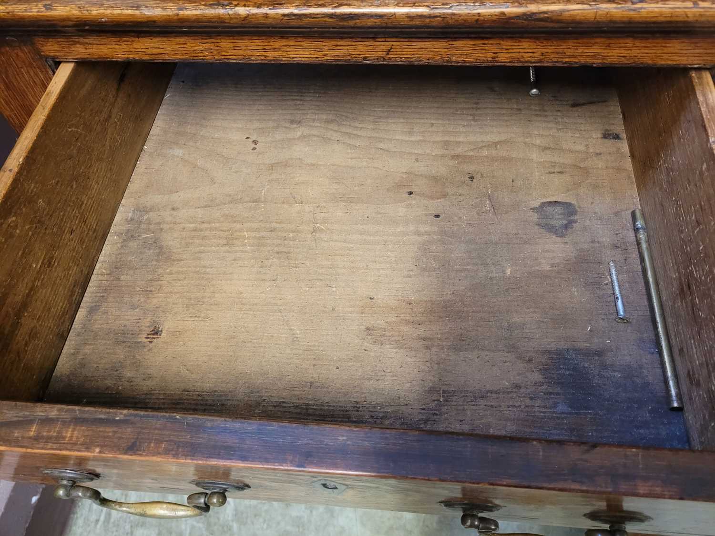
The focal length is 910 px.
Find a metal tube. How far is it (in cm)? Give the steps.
Pixel: (656, 311)
Edges: (636, 208), (676, 410)
Apparent size = √((676 - 636)² + (410 - 208)²) = 206 px
Physical size ≈ 13.1 cm
Distance from the camera = focal length · physical size / apparent size = 910 · 13.1 / 206 = 57.9 cm
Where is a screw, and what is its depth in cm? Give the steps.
Pixel: (617, 295)
Edges: (610, 261), (623, 321)
Apparent size = √((623 - 610)² + (321 - 261)²) = 61 px
Physical size ≈ 4.0 cm
Distance from the camera = focal length · physical size / apparent size = 910 · 4.0 / 61 = 59.7 cm
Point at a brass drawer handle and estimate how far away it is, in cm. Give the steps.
Pixel: (148, 507)
Edges: (55, 487), (248, 489)
Apparent size = √((248 - 55)² + (489 - 487)²) = 193 px
Physical size ≈ 11.7 cm
Distance from the camera = focal length · physical size / apparent size = 910 · 11.7 / 193 = 55.2 cm
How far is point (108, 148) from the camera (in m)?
0.653
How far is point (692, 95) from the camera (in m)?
0.567
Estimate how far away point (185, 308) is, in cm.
61.0
